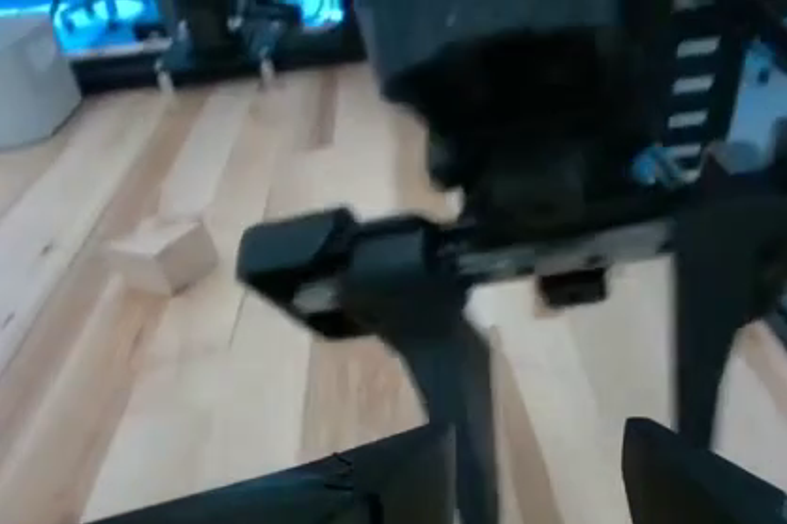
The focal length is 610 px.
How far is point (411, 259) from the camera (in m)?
0.157
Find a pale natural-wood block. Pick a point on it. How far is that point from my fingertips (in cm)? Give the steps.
Where the fingertips would meet: pixel (537, 449), depth ≈ 11.0 cm
Pale natural-wood block: pixel (162, 259), depth ≈ 35.2 cm
Ahead = object depth - fingertip depth = 35.2 - 11.0 = 24.2 cm
Right of the fingertips ≈ -19.4 cm
Down from the fingertips ≈ -6.7 cm
Total distance = sqrt(ahead^2 + right^2 + down^2) = sqrt(24.2^2 + (-19.4)^2 + (-6.7)^2) = 31.7 cm
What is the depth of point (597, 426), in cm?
27.0
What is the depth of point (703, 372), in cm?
14.0
